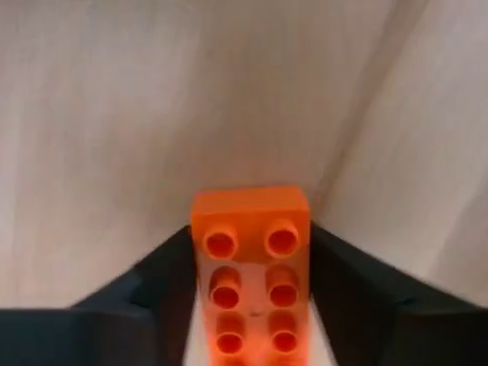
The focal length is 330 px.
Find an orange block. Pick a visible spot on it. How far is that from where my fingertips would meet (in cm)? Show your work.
Where the fingertips would meet: at (250, 244), depth ~ 11.0 cm
Orange block: at (249, 275), depth ~ 9.3 cm
Forward = object depth - fingertip depth = 9.3 - 11.0 = -1.7 cm
Right of the fingertips ~ -0.2 cm
Down from the fingertips ~ 0.6 cm
Distance = sqrt(forward**2 + right**2 + down**2) = sqrt((-1.7)**2 + (-0.2)**2 + 0.6**2) = 1.8 cm
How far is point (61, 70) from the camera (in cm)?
9.5
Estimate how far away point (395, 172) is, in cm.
10.0
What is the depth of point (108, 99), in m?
0.097
